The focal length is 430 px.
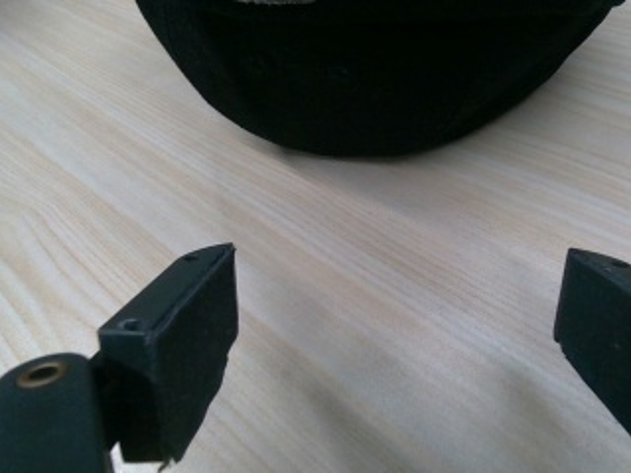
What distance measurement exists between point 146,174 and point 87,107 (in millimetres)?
69

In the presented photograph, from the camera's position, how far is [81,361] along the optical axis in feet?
0.214

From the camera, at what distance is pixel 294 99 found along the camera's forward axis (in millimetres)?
133

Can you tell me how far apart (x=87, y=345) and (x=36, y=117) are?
0.470 ft

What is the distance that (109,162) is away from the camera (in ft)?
0.635

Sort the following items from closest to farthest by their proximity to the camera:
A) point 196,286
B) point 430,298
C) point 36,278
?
point 196,286 → point 430,298 → point 36,278

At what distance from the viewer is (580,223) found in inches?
5.36

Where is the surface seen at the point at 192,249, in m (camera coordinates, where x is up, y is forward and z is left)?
(-0.005, 0.157, 0.043)

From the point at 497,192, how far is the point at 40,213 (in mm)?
179

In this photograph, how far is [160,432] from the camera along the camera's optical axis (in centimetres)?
6.8

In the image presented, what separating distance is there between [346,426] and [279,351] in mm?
29

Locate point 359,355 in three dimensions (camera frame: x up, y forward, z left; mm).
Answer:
(-34, 123, -13)

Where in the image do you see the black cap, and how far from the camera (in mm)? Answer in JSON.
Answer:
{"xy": [371, 67], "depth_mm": 118}

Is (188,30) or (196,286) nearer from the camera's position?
(196,286)

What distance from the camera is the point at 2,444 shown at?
0.167ft

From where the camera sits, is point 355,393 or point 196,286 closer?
point 196,286

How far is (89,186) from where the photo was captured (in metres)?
0.186

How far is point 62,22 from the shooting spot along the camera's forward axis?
287mm
